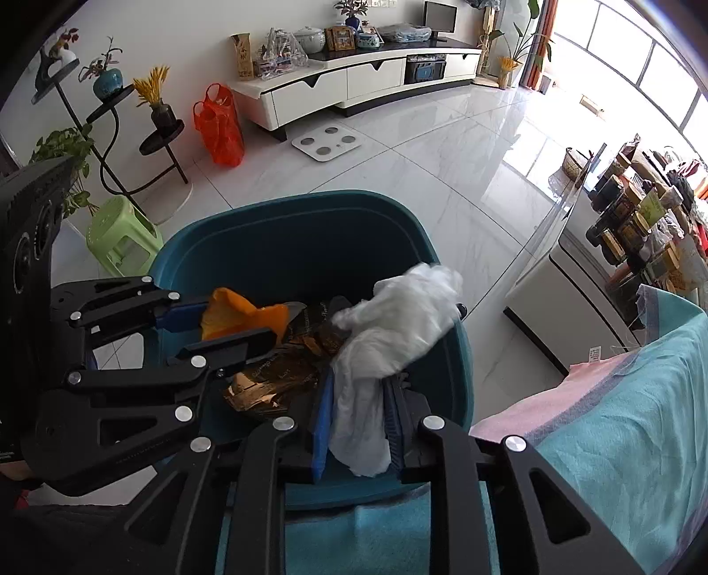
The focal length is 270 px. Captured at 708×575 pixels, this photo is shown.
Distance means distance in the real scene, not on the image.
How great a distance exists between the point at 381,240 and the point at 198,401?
0.16 meters

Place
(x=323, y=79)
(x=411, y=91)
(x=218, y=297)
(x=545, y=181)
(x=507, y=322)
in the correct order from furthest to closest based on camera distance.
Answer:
(x=411, y=91) → (x=545, y=181) → (x=323, y=79) → (x=507, y=322) → (x=218, y=297)

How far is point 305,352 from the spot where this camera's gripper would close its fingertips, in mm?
110

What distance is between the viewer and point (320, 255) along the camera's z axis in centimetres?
21.9

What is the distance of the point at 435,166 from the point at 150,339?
1.36 meters

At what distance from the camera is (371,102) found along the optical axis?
1.36 m

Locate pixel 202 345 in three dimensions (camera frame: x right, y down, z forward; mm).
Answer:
(-67, 17, 104)

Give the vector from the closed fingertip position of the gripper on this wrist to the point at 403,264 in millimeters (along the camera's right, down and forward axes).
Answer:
(33, -67, 59)

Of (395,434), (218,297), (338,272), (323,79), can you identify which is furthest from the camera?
(323,79)

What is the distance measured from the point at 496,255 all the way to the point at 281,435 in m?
1.10

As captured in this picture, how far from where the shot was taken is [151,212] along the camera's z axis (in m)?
1.05

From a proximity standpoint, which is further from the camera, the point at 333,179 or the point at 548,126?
the point at 548,126

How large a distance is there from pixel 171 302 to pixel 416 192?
3.757 ft

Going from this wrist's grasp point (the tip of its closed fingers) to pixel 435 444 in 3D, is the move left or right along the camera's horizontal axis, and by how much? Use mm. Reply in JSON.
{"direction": "right", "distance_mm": 23}

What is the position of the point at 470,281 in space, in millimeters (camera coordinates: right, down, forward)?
(414, -95, 921)

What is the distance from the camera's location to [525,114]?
1605 millimetres

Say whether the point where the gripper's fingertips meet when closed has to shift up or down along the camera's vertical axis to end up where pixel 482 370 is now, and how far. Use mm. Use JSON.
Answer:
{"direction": "down", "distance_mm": 167}

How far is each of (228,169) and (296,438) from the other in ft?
4.77

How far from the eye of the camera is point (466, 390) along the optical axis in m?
0.13

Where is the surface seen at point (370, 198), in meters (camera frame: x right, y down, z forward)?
(0.010, -0.076, 0.179)

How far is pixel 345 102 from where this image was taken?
1247 millimetres

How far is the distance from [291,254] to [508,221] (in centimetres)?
116.9

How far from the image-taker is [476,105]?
1.55 metres

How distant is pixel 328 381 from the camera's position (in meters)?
0.10

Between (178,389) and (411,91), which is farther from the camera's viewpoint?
(411,91)

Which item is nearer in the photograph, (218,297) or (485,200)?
(218,297)

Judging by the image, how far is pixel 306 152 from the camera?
46.51 inches
